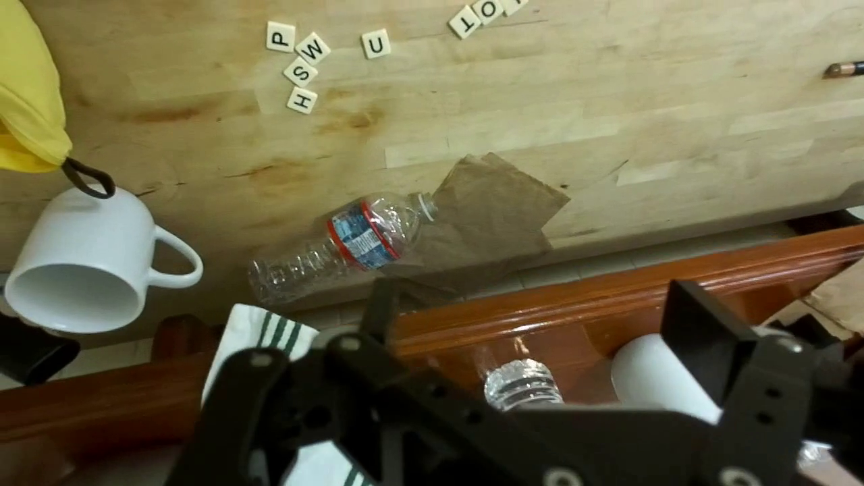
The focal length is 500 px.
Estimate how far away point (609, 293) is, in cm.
44.1
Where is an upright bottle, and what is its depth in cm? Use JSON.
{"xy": [522, 385], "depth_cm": 44.2}
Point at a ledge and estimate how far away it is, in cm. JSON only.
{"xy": [581, 347], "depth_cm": 46.7}
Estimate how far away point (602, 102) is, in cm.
46.5
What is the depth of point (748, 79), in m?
0.485
